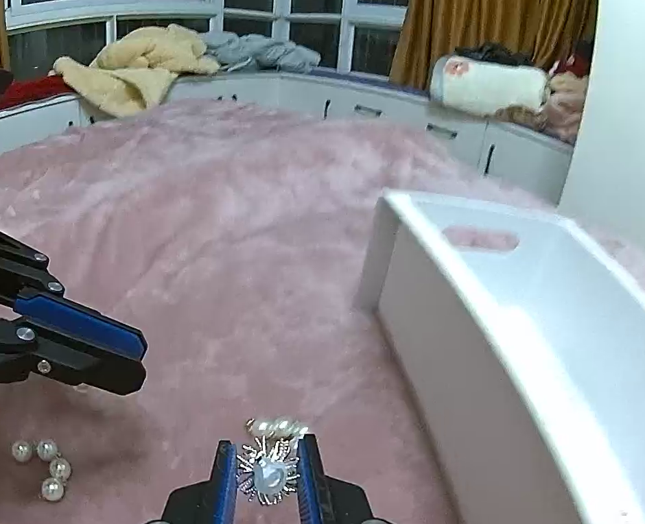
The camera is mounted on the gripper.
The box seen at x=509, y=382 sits 15.3 cm from the camera.
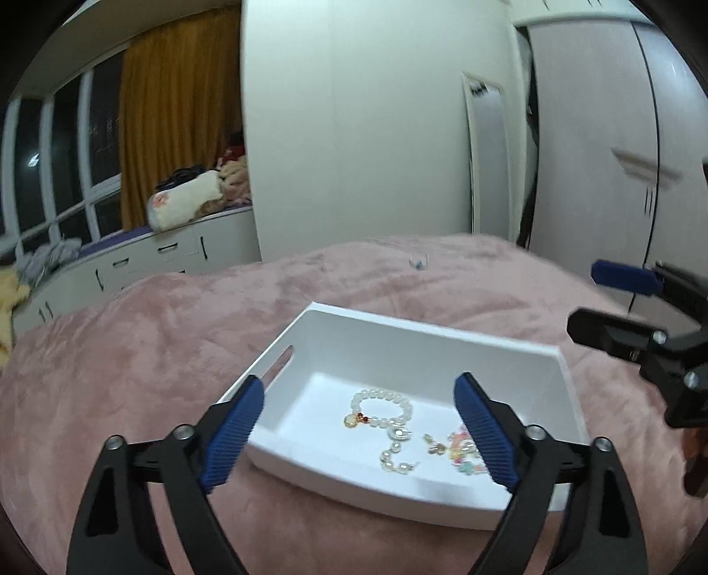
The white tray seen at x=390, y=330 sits 28.0 cm from the camera.
